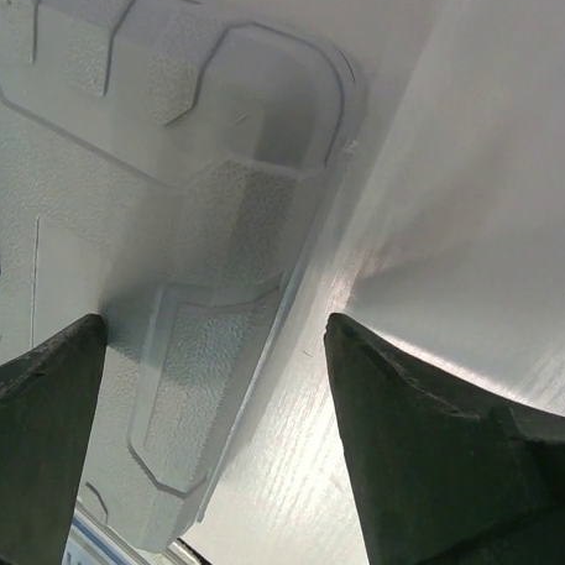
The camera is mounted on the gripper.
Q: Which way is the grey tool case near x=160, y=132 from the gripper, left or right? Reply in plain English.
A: With the gripper as reference, the grey tool case near x=160, y=132 sits to the left.
